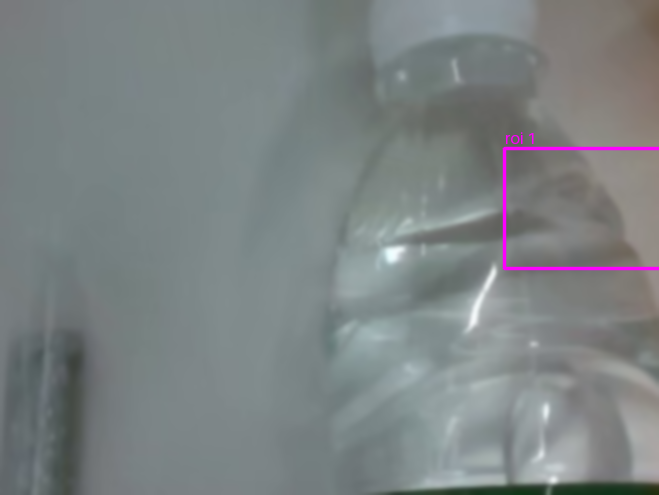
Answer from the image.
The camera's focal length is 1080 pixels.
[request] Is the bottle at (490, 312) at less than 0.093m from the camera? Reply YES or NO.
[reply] NO
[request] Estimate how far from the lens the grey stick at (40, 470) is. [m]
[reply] 0.20m
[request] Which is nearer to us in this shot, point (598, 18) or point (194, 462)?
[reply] Point (194, 462)
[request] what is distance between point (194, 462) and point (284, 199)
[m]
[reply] 0.06m
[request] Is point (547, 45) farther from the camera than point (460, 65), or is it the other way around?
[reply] Point (547, 45)
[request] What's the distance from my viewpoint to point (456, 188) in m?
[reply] 0.20m
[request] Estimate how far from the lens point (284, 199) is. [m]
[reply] 0.22m
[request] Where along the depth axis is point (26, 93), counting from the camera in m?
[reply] 0.22m
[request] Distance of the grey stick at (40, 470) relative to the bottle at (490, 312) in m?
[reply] 0.09m
